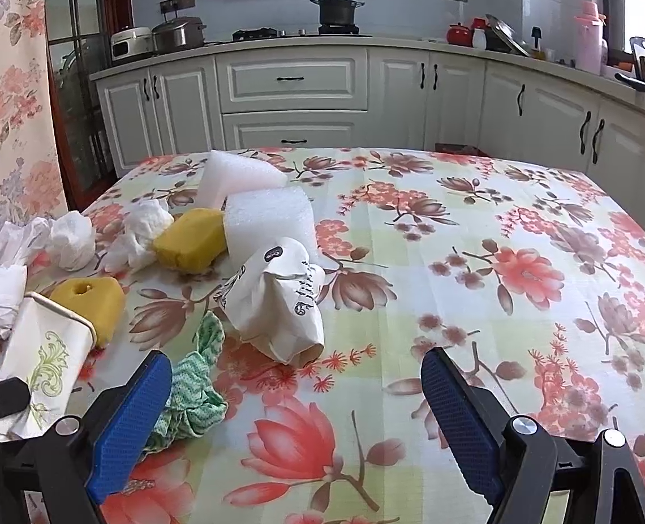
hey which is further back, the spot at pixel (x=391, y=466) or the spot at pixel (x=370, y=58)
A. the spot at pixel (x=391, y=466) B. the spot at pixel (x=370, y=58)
B
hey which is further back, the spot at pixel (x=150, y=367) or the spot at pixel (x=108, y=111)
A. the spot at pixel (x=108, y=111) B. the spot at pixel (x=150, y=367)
A
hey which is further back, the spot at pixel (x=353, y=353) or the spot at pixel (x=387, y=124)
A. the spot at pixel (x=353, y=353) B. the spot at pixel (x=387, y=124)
B
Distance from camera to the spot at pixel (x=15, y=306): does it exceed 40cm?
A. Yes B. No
B
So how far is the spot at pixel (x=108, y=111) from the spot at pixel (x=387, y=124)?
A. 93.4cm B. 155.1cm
B
